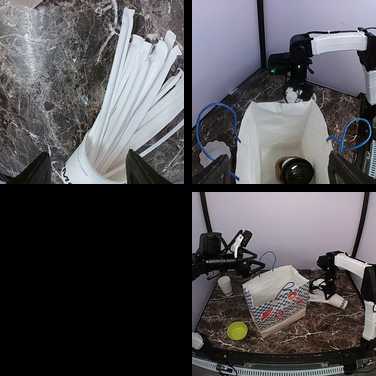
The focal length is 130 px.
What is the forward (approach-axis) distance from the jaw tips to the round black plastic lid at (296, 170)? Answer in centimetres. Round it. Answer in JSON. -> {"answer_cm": 13}
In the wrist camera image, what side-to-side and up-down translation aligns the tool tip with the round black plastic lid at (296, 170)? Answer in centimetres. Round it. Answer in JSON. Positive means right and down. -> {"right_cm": 5, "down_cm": 22}
